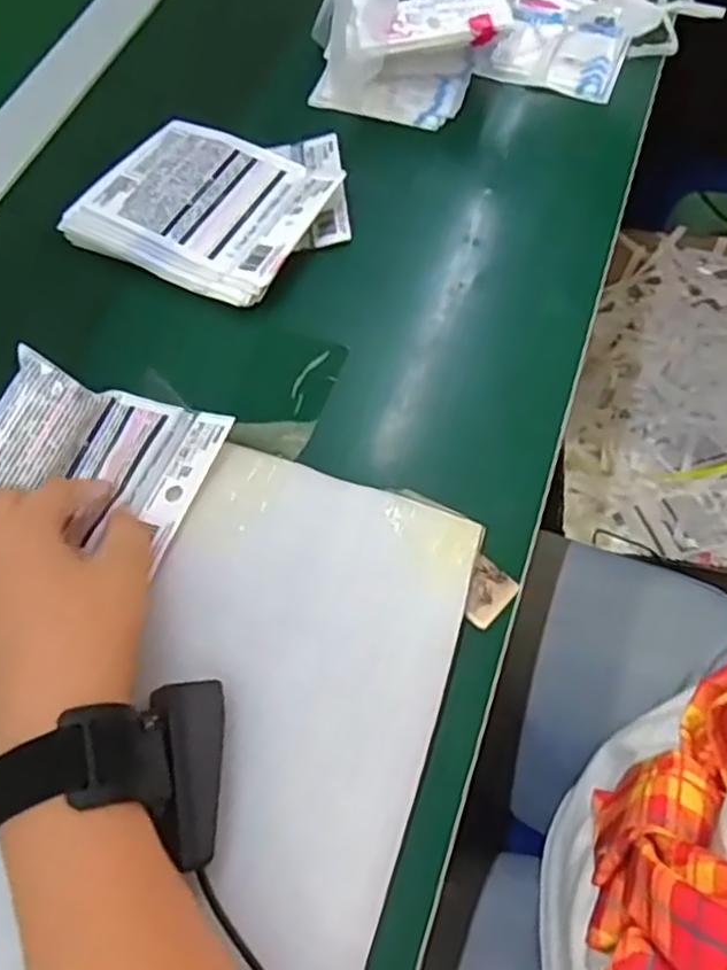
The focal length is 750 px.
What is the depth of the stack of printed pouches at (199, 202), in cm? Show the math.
Edges: (59, 229), (342, 171)
Physical size ≈ 18.9 cm
Size in pixels = √((342 - 59)² + (229 - 171)²) = 289 px
Depth = focal length × physical size / size in pixels = 750 × 18.9 / 289 = 49.0 cm
